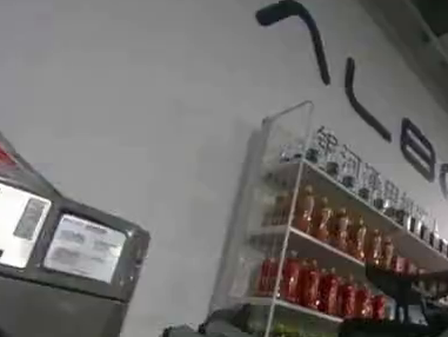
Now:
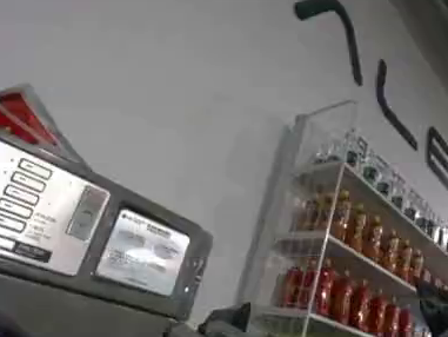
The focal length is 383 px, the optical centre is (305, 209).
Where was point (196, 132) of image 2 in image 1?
[165, 136]
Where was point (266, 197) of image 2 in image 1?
[242, 196]
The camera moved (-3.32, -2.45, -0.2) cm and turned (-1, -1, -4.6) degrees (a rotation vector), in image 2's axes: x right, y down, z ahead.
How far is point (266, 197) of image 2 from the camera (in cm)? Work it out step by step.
In image 1: (242, 196)
Lens distortion: small
Without the rotation = (242, 196) rotated by (1, 1, 4.6) degrees = (250, 185)
Disparity in x = 250 - 266 = -16 px
Pixels from centre = 250 - 305 = -55 px
Depth = (focal length * move right - pixels from centre * move ahead) / disparity = (383 * (-3.32) - (-55) * (-0.2)) / (-16) = (-1271.56 - 11) / (-16) = -1282.56 / (-16) = 80.2 cm
